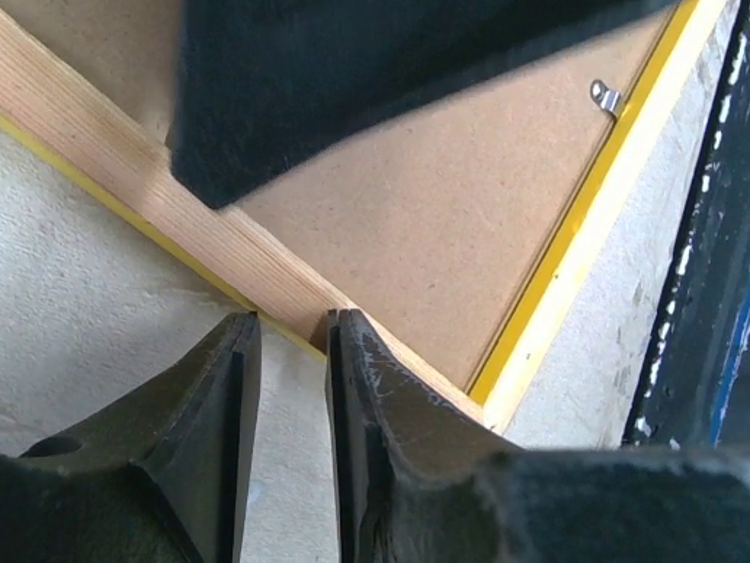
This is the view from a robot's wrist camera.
distance from fingertips to the small metal clip at (608, 98) (millimetres): 142
forward gap from the gripper tips along the gripper's axis to the hardboard backing at (420, 213) (millimetres): 39
the hardboard backing at (420, 213) side-to-side offset from the fingertips (millimetres; positive means right): 34
